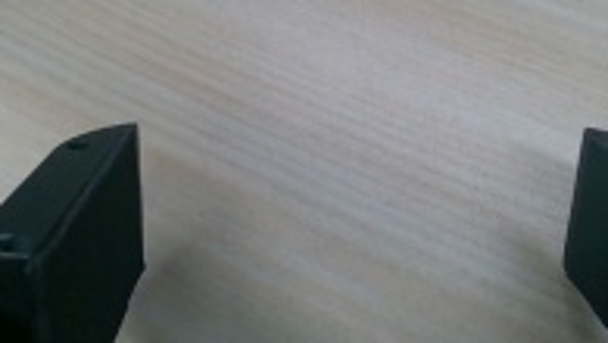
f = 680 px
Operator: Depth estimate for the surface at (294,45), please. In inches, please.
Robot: 5.0 inches
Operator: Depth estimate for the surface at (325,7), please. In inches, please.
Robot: 5.1 inches
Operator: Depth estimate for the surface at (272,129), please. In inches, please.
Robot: 4.7 inches
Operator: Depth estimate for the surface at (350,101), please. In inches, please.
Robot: 4.8 inches
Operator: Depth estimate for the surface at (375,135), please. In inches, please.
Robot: 4.6 inches
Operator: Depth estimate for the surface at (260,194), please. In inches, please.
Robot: 4.4 inches
